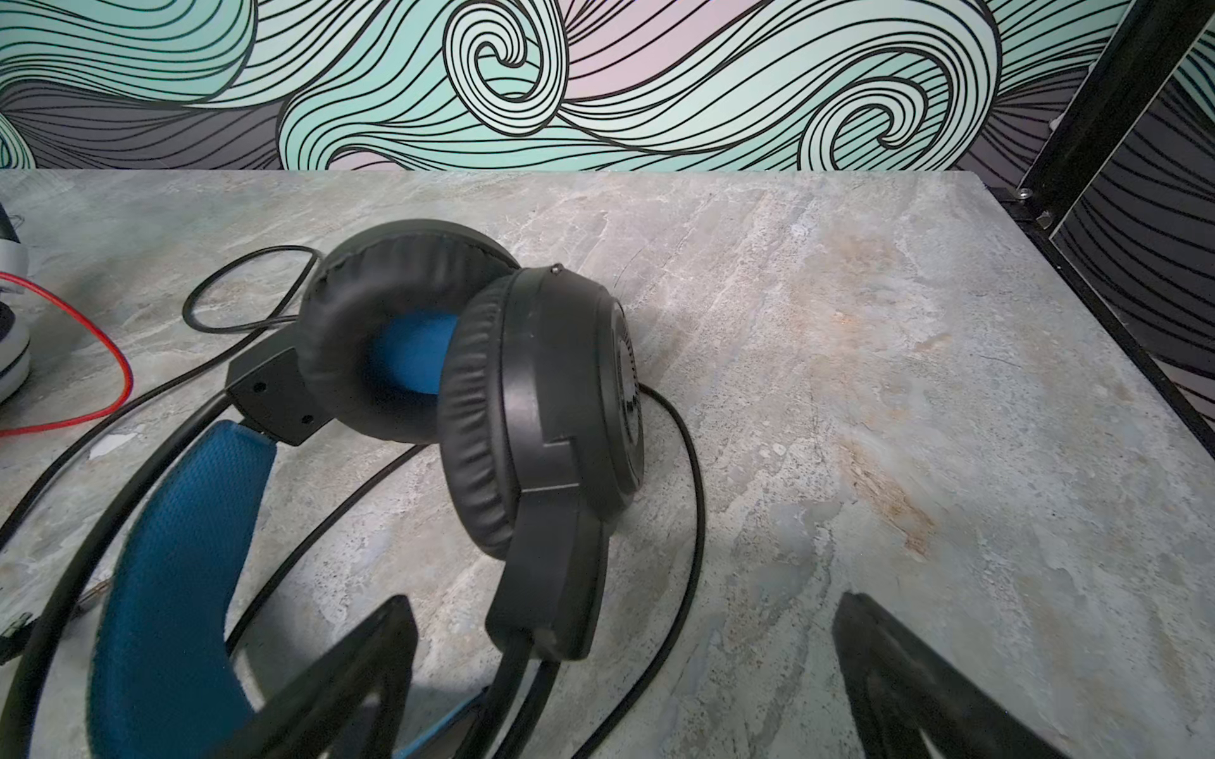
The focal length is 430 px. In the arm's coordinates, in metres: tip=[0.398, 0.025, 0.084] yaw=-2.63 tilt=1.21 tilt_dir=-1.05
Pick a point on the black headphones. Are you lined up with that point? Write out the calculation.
Black headphones: pixel (402, 314)
Where the gripper would land if lowered vertically: (628, 685)
Offset right in the image: about -0.083 m
Offset up in the image: about 0.099 m
Image right, in the arm's axes = (cos(yaw), sin(yaw)) = (cos(-2.63), sin(-2.63)) = (-0.872, -0.490)
Image up, in the arm's axes = (-sin(yaw), cos(yaw)) = (0.490, -0.872)
Move = offset right * image right + offset up * image up = -0.083 * (-0.872, -0.490) + 0.099 * (0.490, -0.872) = (0.121, -0.046) m
New position = tip + move = (0.398, 0.025) + (0.121, -0.046) = (0.519, -0.021) m
Length of the move = sqrt(0.121^2 + (-0.046)^2) = 0.129 m
Lined up (within 0.02 m)? 0.129 >= 0.02, so no
